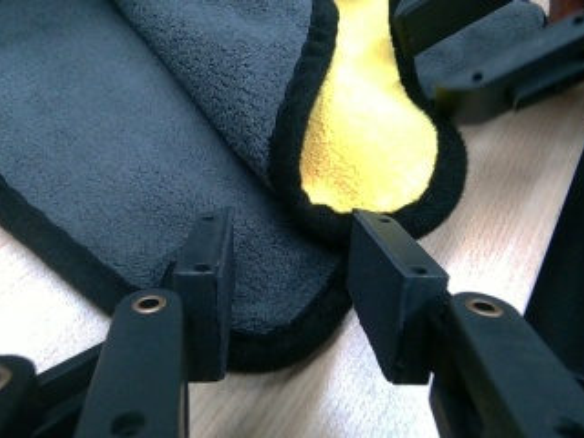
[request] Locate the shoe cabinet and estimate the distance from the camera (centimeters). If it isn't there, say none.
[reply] none
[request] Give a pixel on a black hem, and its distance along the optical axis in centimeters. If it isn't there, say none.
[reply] (323, 223), 11.9 cm
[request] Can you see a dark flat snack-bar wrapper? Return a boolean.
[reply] False
